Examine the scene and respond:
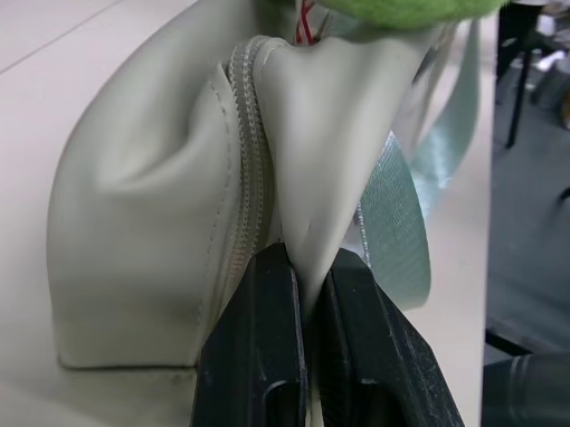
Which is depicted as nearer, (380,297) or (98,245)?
(380,297)

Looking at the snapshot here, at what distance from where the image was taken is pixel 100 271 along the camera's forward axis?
0.11 meters

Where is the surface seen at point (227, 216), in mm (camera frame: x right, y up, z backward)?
(-14, -1, -103)

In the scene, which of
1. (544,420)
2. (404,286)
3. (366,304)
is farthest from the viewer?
(544,420)

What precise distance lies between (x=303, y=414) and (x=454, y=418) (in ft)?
0.07

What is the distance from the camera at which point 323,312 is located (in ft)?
0.24

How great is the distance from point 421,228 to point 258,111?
2.12 inches

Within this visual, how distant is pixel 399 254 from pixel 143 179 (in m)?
0.07

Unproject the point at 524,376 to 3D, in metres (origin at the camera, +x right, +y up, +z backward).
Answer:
(0.241, -0.165, -0.451)

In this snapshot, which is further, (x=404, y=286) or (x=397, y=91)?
(x=404, y=286)

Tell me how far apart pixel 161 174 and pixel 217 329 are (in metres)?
0.05

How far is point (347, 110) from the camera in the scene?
0.09 metres

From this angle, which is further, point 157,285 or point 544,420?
point 544,420

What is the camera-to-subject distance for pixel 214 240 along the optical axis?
0.343 ft

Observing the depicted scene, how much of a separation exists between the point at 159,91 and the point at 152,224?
0.03m

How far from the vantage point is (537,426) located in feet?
1.40

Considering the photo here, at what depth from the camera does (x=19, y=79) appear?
0.32m

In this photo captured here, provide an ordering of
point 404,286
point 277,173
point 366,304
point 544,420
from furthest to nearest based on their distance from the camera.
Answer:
1. point 544,420
2. point 404,286
3. point 277,173
4. point 366,304

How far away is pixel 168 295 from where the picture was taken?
108 millimetres

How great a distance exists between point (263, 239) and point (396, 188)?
0.03 metres

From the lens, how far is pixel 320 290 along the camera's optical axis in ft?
0.25

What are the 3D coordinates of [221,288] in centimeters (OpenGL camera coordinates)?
(-1.6, -1.9, -10.8)

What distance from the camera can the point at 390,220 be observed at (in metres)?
0.11
